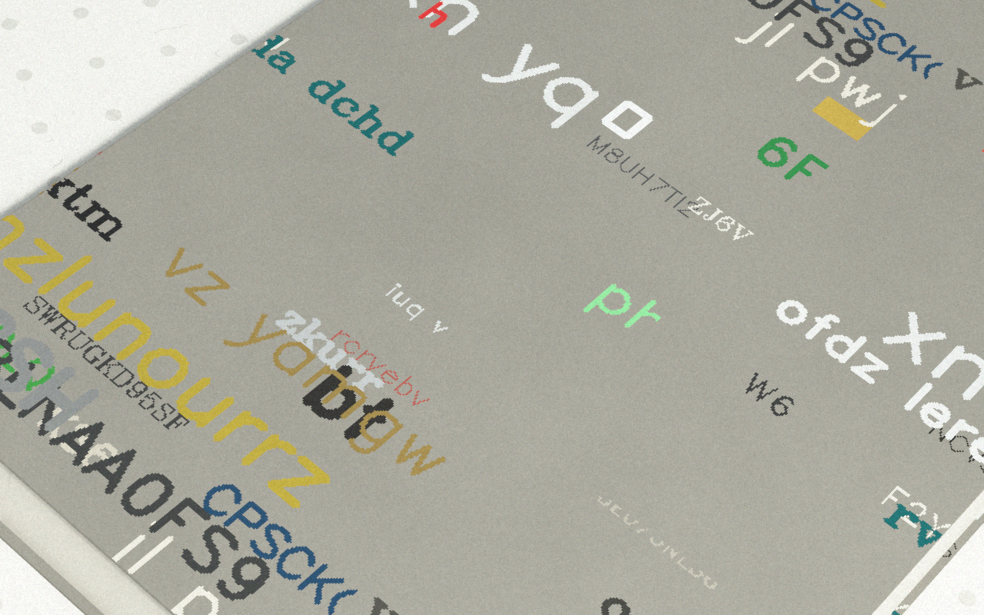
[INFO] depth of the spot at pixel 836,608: 346 millimetres
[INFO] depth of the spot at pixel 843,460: 364 millimetres
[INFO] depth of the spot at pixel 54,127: 429 millimetres
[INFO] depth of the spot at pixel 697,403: 368 millimetres
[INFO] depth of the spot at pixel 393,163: 395 millimetres
